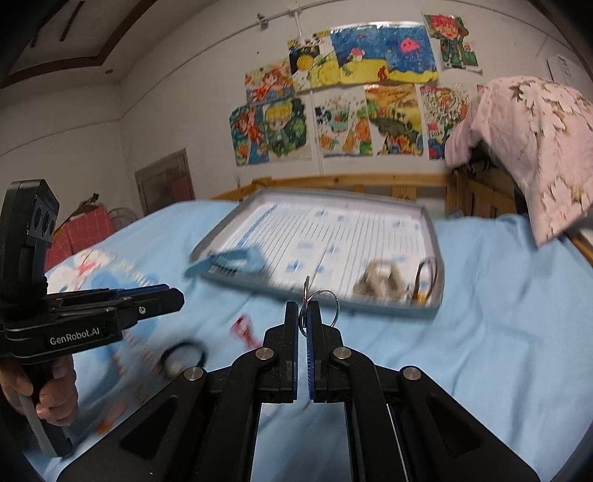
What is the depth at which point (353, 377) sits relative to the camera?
64 mm

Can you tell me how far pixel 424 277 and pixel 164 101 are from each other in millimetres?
2090

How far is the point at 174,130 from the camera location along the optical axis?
1.415 meters

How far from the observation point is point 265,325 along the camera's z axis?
0.255 metres

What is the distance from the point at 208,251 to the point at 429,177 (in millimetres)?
998

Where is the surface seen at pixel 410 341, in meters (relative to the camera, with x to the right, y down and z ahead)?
(0.109, 0.089, 0.192)

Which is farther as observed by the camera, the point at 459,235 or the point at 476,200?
the point at 476,200

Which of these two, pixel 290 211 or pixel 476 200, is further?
pixel 476 200

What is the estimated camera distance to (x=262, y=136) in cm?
118.9

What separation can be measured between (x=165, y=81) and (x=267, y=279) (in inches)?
79.12

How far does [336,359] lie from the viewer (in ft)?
0.244

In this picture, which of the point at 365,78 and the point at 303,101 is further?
the point at 303,101

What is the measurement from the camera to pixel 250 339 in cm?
23.9

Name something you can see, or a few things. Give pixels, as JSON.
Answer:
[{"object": "black hair tie", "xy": [184, 353]}, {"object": "red cord", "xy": [243, 327]}]

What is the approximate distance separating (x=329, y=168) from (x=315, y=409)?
1133 mm

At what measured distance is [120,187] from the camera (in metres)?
1.865

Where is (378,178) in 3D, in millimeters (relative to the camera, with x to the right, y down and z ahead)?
(384, -343, 1008)

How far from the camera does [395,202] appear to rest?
0.407 m
